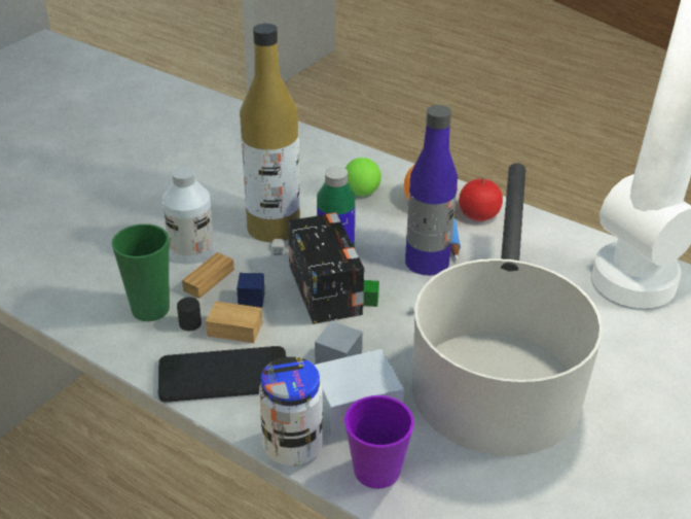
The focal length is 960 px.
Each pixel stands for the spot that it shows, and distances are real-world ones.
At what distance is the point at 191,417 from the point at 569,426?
0.417 m

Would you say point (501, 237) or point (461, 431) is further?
point (501, 237)

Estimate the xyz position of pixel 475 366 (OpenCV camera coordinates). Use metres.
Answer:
(0.154, 0.126, 1.144)

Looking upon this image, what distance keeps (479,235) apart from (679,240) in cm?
27.6

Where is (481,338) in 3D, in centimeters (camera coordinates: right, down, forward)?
(16.6, 9.6, 118.3)

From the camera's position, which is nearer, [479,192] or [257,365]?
[257,365]

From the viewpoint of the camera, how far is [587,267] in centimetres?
130.2

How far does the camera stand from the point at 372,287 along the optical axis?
1226mm

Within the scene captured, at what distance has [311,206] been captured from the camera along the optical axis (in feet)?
4.620

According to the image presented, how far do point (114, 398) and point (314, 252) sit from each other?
127.3 cm

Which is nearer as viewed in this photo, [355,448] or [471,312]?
[355,448]

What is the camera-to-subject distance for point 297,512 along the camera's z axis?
6.731 ft

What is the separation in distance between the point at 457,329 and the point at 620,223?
24.2 cm

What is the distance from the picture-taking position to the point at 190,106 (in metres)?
1.640

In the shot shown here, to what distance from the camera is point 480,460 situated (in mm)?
1036

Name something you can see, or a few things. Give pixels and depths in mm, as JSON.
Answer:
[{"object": "block", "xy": [233, 321], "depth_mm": 1170}, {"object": "cup", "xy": [144, 270], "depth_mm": 1145}, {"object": "phone", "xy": [214, 373], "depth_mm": 1123}]

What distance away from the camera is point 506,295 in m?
1.153

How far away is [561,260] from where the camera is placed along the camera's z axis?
1.314 m
